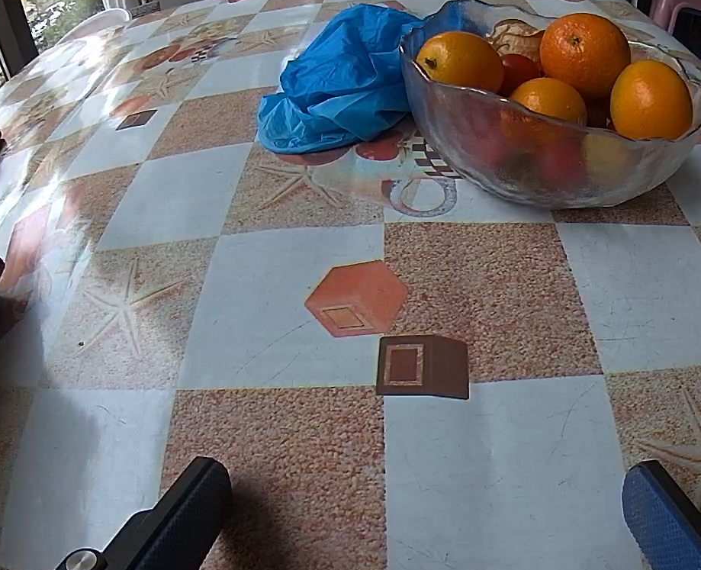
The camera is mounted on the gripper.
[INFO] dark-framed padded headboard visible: false
[INFO] the spot at (328, 370) range from camera: 5.2 in
[INFO] the spot at (515, 198) distance from lens: 6.3 in
[INFO] crumpled blue plastic bag in view: true
